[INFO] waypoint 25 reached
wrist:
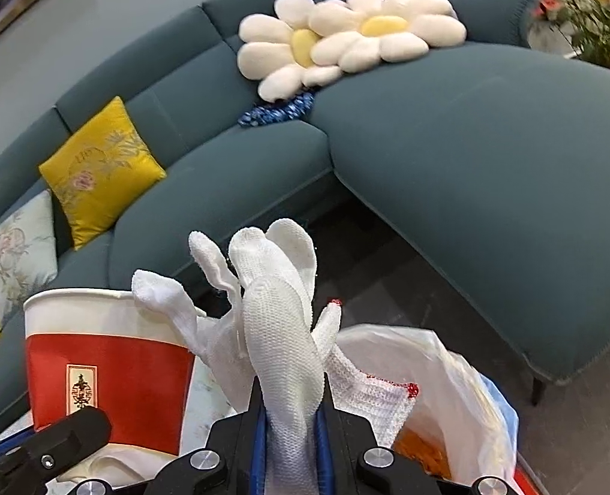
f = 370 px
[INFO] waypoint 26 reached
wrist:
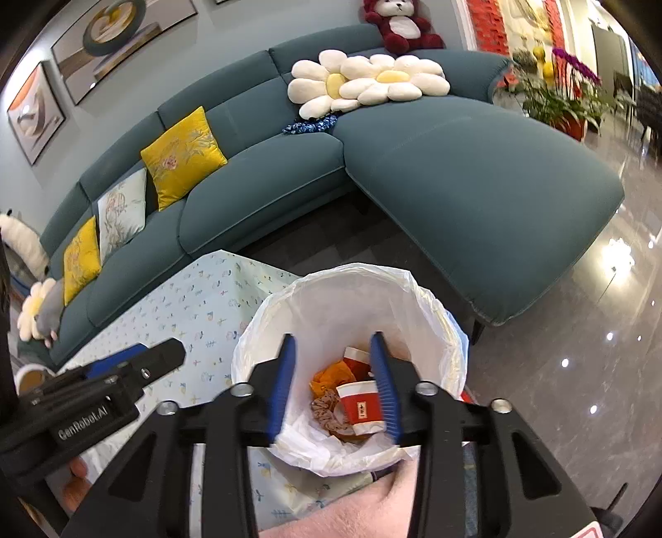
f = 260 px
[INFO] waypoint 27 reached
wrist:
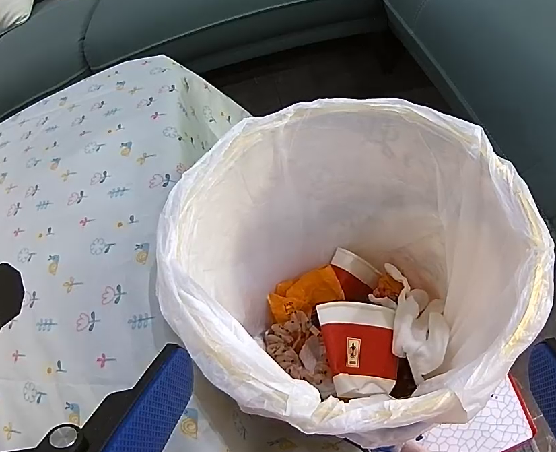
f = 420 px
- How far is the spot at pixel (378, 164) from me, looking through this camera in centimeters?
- About 36.2 centimetres.
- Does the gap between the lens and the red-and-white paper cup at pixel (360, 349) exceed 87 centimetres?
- no
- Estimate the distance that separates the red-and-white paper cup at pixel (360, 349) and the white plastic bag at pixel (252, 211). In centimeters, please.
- I get 15.9 centimetres.
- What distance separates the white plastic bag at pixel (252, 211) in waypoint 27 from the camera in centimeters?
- Close to 36.0 centimetres.
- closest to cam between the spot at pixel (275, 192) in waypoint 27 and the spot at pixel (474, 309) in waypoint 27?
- The spot at pixel (474, 309) in waypoint 27 is closest.
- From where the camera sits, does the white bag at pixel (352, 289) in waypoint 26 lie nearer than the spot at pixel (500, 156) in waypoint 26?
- yes
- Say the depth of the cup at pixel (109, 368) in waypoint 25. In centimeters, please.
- I'd say 13.8 centimetres.
